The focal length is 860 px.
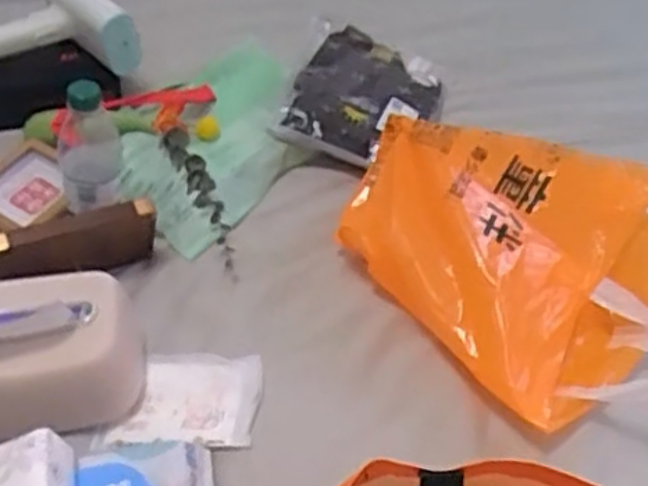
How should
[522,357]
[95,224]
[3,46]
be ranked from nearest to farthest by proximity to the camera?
[522,357] < [95,224] < [3,46]

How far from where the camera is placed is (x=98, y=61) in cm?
107.8

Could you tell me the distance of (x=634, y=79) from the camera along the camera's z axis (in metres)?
1.123

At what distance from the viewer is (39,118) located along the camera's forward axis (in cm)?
106.4

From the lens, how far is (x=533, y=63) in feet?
4.045

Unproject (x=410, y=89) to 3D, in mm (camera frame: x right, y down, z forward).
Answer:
(110, -194, 1068)

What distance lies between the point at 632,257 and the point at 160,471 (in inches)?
20.05

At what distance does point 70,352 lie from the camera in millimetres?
774

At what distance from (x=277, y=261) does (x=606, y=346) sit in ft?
1.202

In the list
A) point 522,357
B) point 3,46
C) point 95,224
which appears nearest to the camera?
point 522,357

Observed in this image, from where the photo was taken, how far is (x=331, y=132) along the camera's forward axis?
1005 millimetres

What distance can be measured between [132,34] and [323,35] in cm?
25.4

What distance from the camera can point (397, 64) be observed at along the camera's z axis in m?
1.079

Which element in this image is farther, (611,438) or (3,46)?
(3,46)

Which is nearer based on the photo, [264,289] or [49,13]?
[264,289]

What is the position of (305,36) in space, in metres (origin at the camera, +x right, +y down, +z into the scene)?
(-0.025, -0.287, 1.183)

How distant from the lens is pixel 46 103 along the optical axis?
1090mm

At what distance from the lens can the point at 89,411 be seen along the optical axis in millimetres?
785

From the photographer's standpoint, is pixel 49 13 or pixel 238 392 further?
pixel 49 13

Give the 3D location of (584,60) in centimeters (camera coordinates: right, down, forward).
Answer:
(36.2, -25.4, 115.3)

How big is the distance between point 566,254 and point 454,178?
14.2 cm

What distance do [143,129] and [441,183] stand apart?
1.196ft

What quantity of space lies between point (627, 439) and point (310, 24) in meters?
0.687
